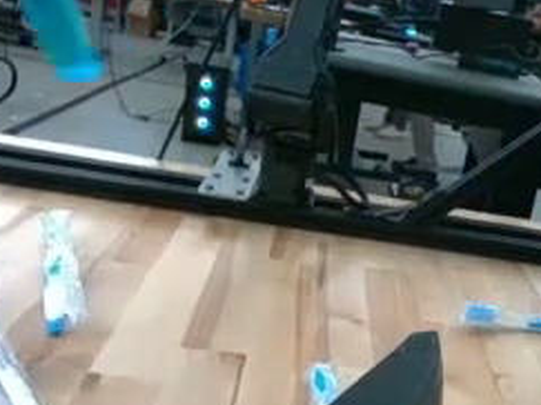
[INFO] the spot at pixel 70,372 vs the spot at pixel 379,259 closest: The spot at pixel 70,372.
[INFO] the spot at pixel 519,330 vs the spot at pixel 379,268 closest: The spot at pixel 519,330.
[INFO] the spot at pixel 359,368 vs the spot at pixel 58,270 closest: The spot at pixel 359,368.
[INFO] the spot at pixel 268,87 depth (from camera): 27.7 inches.
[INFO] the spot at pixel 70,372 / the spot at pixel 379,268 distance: 9.2 inches.
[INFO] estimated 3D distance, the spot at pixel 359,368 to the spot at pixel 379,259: 6.1 inches.
